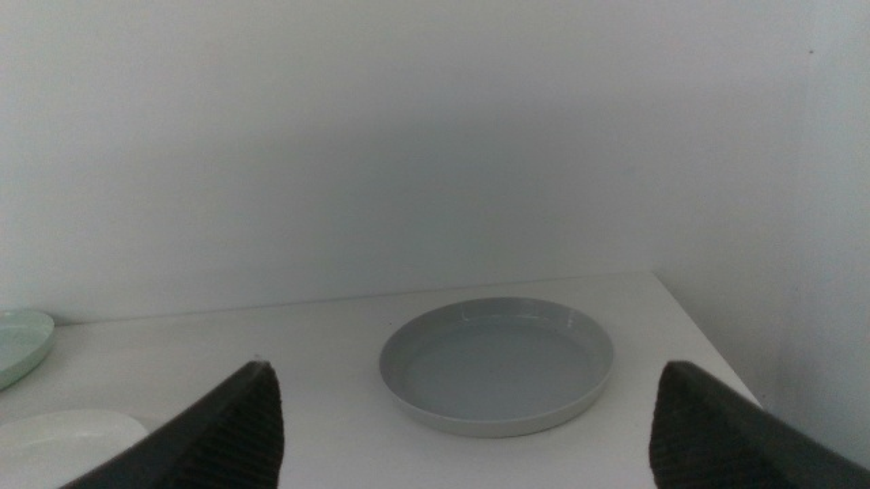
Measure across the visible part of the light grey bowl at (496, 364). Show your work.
Actual size ≈ 18.0 cm
Edges: (379, 367), (609, 367)
Size in the image = 609 - 379 = 230 px
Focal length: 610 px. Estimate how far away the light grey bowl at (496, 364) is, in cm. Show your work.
Distance from the camera = focal length · actual size / size in the image = 610 · 18.0 / 230 = 47.7 cm
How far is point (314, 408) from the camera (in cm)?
48.0
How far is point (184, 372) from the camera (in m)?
0.56
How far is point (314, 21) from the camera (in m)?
0.56
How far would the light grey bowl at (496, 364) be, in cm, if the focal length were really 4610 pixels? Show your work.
Distance from the camera = focal length · actual size / size in the image = 4610 · 18.0 / 230 = 360.8 cm
